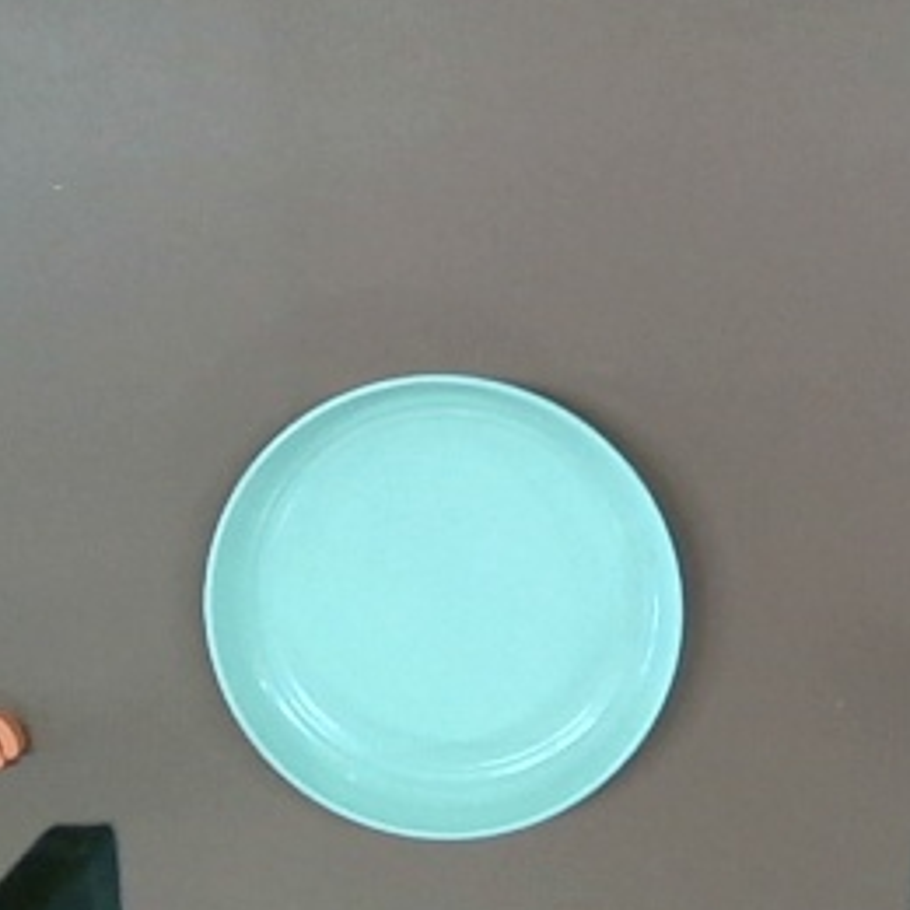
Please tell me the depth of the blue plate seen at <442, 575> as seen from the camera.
approx. 57.9 cm

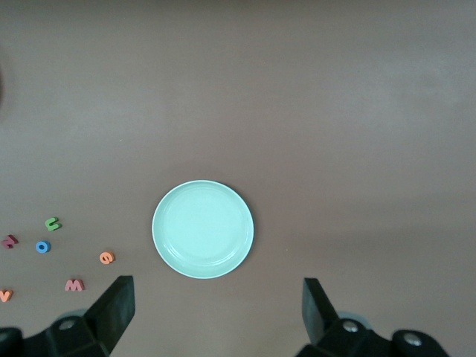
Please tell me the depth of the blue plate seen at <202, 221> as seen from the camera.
approx. 57.8 cm

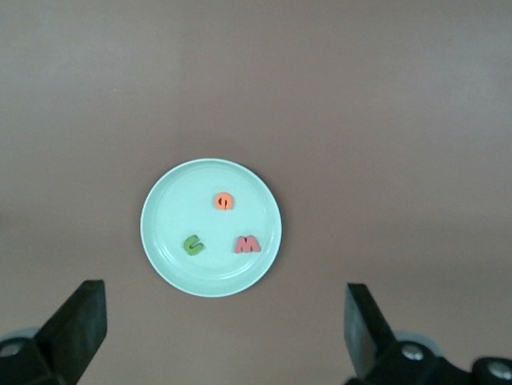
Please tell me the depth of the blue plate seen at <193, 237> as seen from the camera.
approx. 59.1 cm

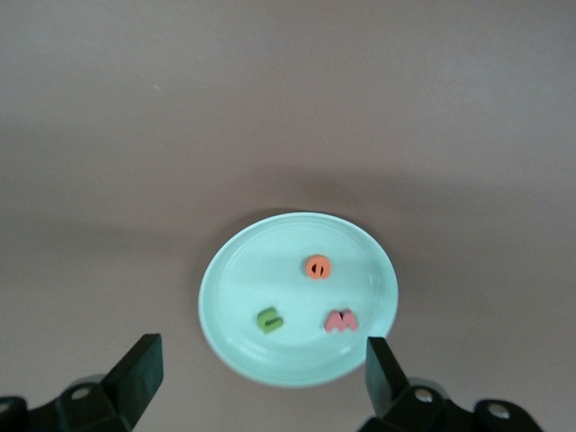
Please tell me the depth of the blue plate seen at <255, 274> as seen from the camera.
approx. 35.4 cm

